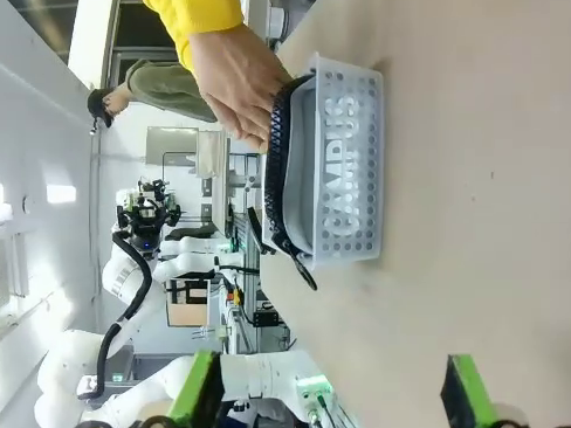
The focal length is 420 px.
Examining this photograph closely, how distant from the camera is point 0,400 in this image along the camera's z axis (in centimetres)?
223.0

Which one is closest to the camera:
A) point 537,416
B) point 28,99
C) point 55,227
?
point 537,416

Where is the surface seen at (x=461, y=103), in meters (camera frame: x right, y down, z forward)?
(0.131, -0.084, 0.292)

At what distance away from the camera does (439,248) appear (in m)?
0.322

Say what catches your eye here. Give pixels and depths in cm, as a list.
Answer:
- basket (367, 95): 41.9 cm

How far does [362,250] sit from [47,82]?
376.2cm

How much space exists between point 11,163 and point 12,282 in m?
0.890

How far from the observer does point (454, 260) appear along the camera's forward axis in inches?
11.82

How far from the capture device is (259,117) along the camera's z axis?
18.62 inches

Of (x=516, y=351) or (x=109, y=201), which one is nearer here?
(x=516, y=351)

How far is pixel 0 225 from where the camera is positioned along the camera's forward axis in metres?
2.529

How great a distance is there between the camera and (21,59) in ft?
8.803

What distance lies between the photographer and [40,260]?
3251mm

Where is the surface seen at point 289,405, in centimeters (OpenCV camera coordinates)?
(0.6, 46.8, 96.4)

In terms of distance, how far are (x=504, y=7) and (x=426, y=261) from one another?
21.2 centimetres

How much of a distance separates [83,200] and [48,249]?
3.852 ft

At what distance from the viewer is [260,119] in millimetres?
475
